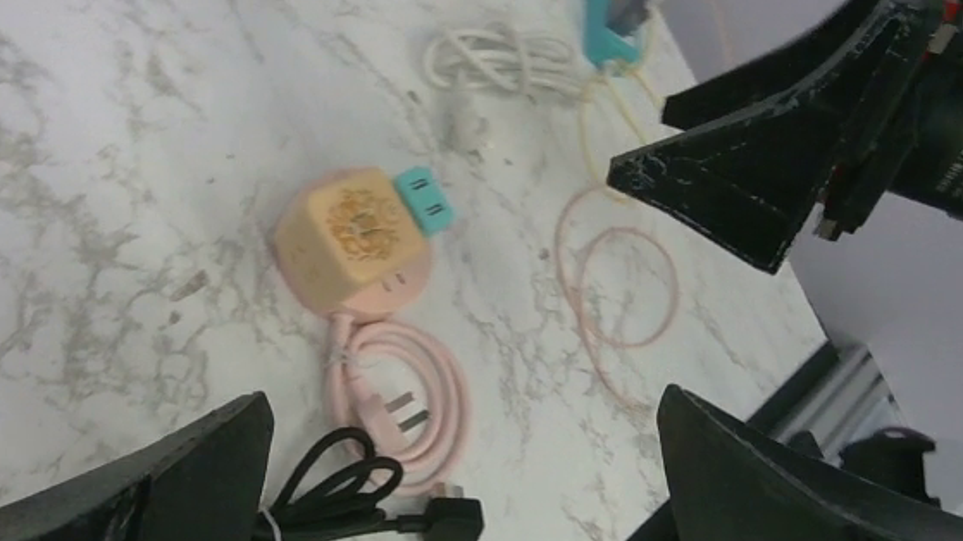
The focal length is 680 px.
How far left or right of the fingertips is the teal plug? Roughly is fine. Answer: Left 3 centimetres.
What's the approach distance from the fingertips to the teal plug? Roughly is fine. Answer: 24 centimetres.
